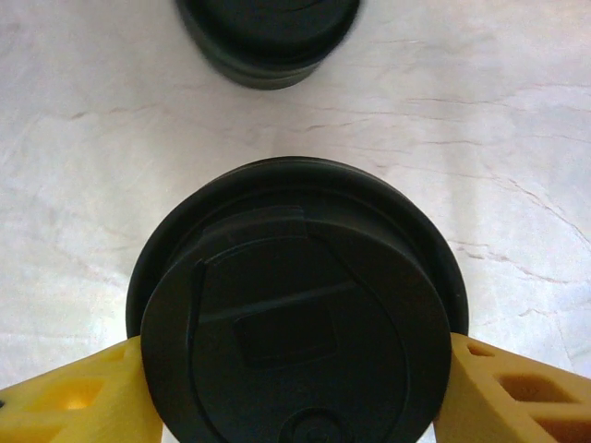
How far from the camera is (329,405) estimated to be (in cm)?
8.1

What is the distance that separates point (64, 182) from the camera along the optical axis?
21.8 centimetres

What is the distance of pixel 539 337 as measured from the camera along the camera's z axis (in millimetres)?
269

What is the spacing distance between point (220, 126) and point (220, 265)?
163 mm

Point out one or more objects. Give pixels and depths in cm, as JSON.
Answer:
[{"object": "coffee", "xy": [295, 305], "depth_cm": 7.6}, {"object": "table", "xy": [517, 121], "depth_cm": 23.4}, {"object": "loose lids", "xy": [269, 38], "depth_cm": 14.8}]

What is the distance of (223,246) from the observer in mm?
73

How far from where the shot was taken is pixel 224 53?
0.15 m

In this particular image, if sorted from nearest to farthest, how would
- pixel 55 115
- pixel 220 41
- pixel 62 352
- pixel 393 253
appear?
pixel 393 253 < pixel 220 41 < pixel 55 115 < pixel 62 352

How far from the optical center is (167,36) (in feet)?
0.68

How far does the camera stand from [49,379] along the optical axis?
71 mm

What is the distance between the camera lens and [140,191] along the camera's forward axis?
0.22 metres

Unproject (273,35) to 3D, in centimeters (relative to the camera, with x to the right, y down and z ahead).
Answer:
(-0.7, -7.7, 14.7)

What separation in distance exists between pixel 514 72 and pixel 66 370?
0.27 metres

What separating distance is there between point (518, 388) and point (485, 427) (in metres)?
0.01

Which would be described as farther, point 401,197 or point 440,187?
point 440,187

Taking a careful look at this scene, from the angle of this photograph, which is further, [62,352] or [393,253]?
[62,352]

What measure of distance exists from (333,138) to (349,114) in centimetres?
1.7

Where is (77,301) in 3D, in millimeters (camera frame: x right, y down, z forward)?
(-139, 51, 234)
